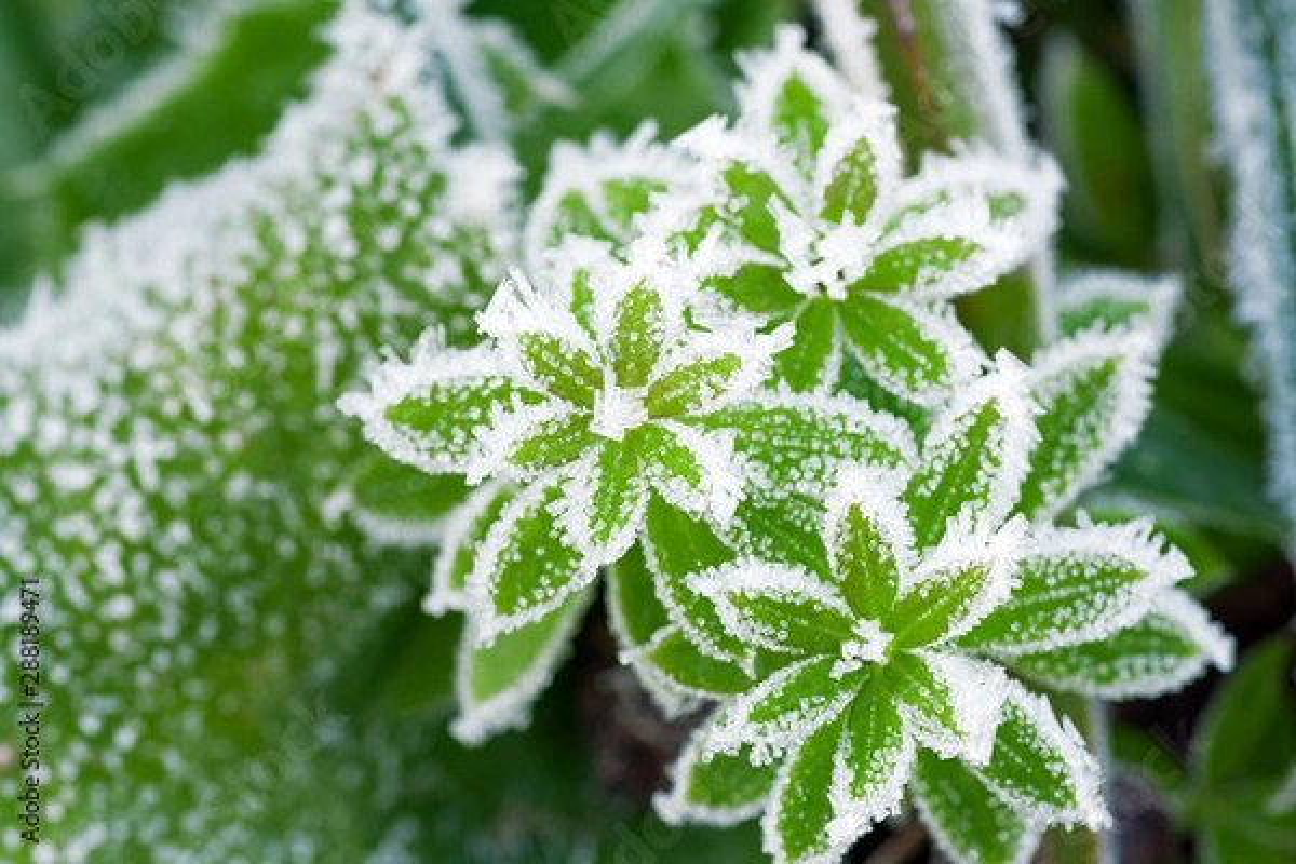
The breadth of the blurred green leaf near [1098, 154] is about 0.2 inches.
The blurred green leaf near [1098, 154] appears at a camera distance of 6.4 inches.
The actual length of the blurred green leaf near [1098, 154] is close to 0.6 inches.
